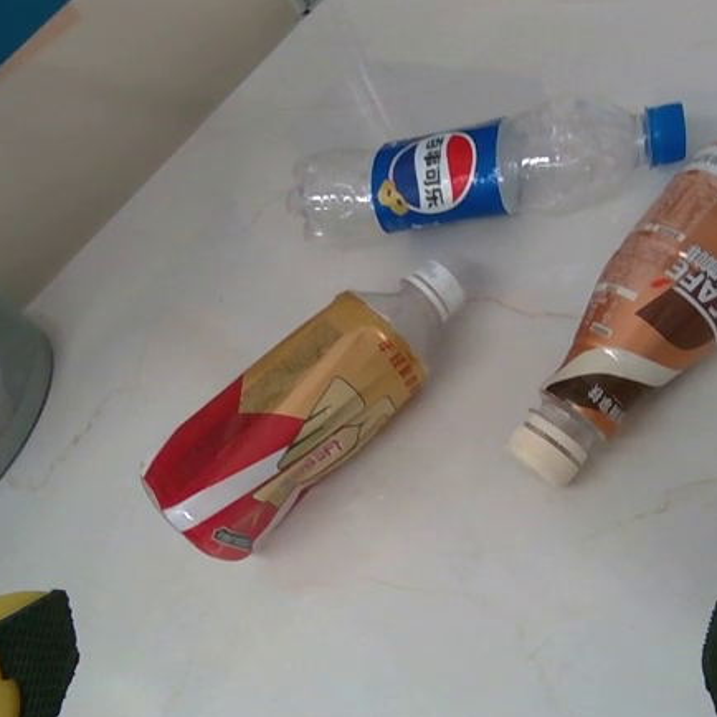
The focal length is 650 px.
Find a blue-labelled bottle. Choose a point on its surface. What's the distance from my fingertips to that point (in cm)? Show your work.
Where the fingertips would meet: pixel (389, 626), depth ≈ 9.4 cm
Blue-labelled bottle: pixel (557, 156), depth ≈ 34.9 cm
Forward = object depth - fingertip depth = 34.9 - 9.4 = 25.5 cm
Right of the fingertips ≈ 9.5 cm
Down from the fingertips ≈ -16.3 cm
Straight-line distance = sqrt(forward^2 + right^2 + down^2) = sqrt(25.5^2 + 9.5^2 + (-16.3)^2) = 31.7 cm
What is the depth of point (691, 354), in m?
0.269
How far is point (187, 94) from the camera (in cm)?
69.9
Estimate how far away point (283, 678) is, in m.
0.299
